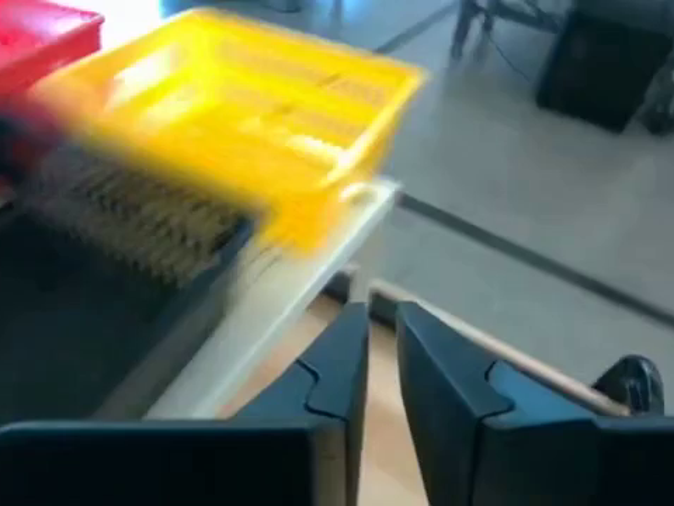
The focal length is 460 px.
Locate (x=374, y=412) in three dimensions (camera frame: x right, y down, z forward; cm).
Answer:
(2.6, 11.2, 32.1)

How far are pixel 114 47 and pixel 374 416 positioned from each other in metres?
0.282

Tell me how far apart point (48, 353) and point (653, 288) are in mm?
1723

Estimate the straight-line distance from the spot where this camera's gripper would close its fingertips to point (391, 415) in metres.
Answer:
0.232

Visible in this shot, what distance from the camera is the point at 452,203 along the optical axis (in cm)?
171.1

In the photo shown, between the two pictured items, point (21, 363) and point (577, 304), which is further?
point (577, 304)

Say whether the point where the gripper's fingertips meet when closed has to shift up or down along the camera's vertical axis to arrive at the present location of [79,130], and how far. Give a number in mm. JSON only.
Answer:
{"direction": "up", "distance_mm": 76}

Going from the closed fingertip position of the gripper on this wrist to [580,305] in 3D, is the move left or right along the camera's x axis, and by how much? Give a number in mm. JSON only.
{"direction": "right", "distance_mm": 745}

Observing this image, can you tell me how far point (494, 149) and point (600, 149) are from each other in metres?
0.507

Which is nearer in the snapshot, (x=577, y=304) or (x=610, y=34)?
(x=577, y=304)

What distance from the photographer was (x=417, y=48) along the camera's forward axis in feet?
8.755

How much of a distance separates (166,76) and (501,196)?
5.461 ft

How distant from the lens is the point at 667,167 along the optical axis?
1.957 m

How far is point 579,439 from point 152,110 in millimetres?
275

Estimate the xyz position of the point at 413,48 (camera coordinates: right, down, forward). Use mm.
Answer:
(450, -1200, 2662)

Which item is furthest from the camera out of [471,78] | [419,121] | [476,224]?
[471,78]

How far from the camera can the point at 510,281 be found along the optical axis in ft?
4.767

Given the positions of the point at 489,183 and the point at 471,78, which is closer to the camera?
the point at 489,183

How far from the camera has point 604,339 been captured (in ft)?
4.310

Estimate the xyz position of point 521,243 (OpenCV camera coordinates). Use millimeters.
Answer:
(644, -32, 1576)

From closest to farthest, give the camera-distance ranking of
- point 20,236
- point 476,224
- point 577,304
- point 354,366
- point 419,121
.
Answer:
point 354,366 → point 20,236 → point 577,304 → point 476,224 → point 419,121

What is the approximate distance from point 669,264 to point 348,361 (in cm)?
185.9

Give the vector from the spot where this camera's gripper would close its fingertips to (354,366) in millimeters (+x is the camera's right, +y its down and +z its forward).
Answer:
(-10, 0, -36)

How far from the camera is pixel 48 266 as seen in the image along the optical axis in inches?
8.59

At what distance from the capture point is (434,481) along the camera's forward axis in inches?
3.08

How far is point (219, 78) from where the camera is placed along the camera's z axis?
27.4cm

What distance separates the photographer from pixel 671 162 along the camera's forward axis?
1.986 meters
